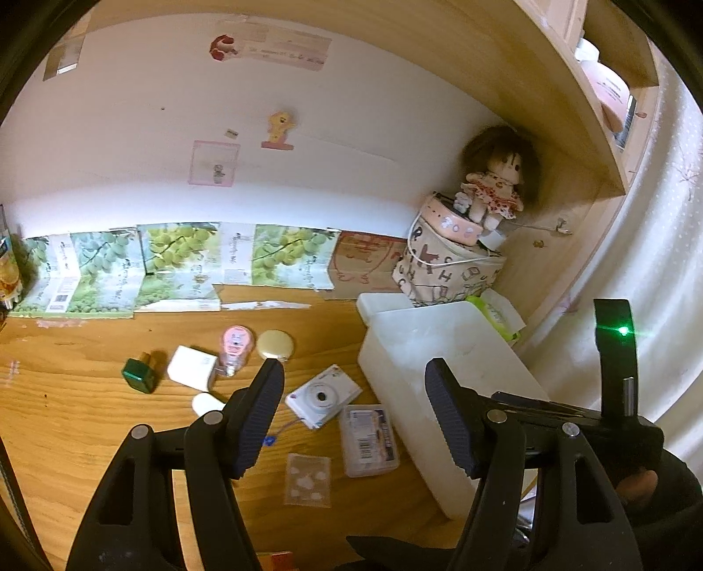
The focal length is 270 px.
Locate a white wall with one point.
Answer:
[132, 132]

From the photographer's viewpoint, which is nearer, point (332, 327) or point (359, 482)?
point (359, 482)

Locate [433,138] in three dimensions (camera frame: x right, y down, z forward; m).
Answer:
(0.149, -0.286, 0.421)

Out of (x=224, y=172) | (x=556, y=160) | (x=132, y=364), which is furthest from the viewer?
(x=556, y=160)

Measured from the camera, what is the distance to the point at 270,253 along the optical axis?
47.5cm

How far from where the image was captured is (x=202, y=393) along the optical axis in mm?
272

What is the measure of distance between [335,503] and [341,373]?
0.580 ft

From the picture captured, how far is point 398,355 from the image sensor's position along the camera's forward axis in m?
0.434

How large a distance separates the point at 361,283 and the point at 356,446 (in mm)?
348

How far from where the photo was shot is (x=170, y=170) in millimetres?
301

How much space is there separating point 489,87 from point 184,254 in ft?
1.927

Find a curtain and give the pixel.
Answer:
(650, 246)

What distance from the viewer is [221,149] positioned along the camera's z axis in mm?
317

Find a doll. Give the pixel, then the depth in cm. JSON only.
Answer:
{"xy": [497, 185], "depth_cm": 43.7}

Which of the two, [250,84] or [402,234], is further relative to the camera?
[402,234]

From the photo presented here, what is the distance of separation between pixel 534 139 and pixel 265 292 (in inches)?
25.09

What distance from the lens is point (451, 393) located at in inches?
3.39

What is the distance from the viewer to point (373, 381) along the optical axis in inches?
14.35

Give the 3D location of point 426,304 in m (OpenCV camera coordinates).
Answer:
(0.148, 0.021, 0.524)

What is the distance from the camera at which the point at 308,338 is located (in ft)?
1.353
